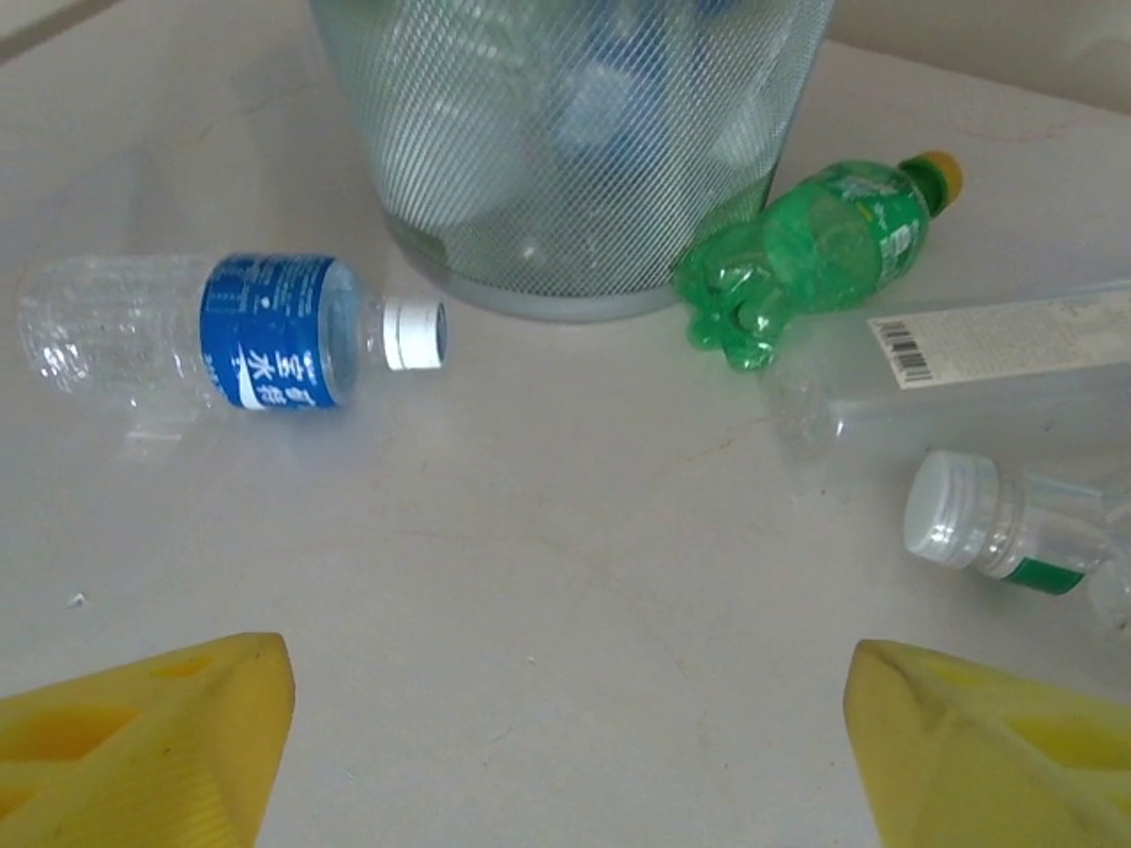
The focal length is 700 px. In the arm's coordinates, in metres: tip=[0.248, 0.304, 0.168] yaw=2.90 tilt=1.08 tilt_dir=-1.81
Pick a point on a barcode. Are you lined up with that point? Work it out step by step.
Barcode: at (903, 354)
Spot straight below the gripper: (566, 810)
Error right in the image ≈ 0.121 m
Error up in the image ≈ 0.139 m
Image right, in the arm's axes = (cos(yaw), sin(yaw)) = (cos(2.90), sin(2.90)) = (-0.971, 0.239)
Image up, in the arm's axes = (-sin(yaw), cos(yaw)) = (-0.239, -0.971)
Move = error right × image right + error up × image up = 0.121 × (-0.971, 0.239) + 0.139 × (-0.239, -0.971) = (-0.151, -0.106) m
New position = tip + move = (0.248, 0.304) + (-0.151, -0.106) = (0.097, 0.198) m
Distance to move = √((-0.151)² + (-0.106)²) = 0.184 m
Lined up (within 0.02 m)? 0.184 ≥ 0.02, so no
